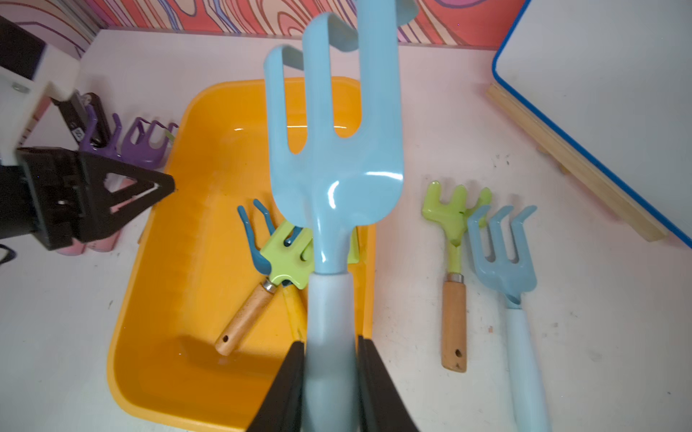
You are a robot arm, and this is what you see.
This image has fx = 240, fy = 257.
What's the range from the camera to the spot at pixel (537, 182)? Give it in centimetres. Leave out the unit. 30.0
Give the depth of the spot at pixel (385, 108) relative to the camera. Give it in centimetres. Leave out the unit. 8.4
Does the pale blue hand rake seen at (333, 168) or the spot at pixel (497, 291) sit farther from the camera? spot at pixel (497, 291)
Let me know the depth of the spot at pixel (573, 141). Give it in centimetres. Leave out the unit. 26.5
